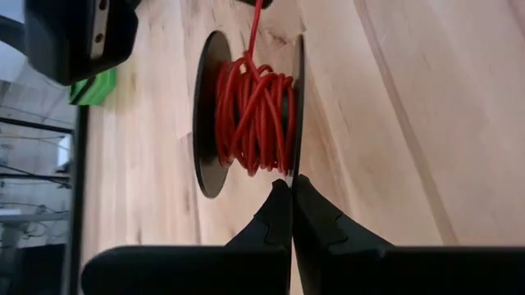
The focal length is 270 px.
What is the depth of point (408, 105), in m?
0.18
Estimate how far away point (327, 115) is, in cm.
21.7
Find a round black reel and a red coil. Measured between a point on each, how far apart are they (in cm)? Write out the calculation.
Round black reel: at (207, 78), depth ≈ 11.1 cm
Red coil: at (254, 142), depth ≈ 11.0 cm
Gap in the image plane ≈ 3.3 cm
Depth gap = 11.1 − 11.0 = 0.1 cm
Straight-line distance = √(gap in the image plane² + depth gap²) = √(3.3² + 0.1²) = 3.3 cm
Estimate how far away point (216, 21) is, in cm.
33.9
